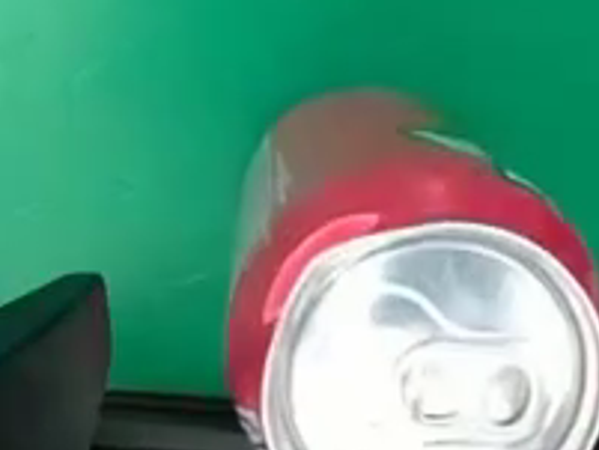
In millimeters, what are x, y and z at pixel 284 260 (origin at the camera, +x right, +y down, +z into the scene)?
(-2, 5, 141)

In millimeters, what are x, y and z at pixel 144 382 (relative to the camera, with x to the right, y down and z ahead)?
(-40, 40, 259)

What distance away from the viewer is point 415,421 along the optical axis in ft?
0.44

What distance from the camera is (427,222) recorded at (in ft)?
0.44

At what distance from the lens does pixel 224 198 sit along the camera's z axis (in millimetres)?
248

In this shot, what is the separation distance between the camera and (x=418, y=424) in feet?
0.45

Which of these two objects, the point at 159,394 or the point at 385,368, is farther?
the point at 159,394

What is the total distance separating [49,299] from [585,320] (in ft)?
0.24

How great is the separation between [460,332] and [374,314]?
0.040 ft

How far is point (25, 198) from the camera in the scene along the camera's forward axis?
24.3 centimetres

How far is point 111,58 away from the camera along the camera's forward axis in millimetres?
236

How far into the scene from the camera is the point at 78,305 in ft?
0.33

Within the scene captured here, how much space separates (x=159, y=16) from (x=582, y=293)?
13.8 centimetres

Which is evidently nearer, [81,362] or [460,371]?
[81,362]

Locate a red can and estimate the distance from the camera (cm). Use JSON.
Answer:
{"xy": [418, 335], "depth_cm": 13.3}

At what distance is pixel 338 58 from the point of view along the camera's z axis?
240 mm

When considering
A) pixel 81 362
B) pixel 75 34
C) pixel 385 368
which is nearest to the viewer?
pixel 81 362
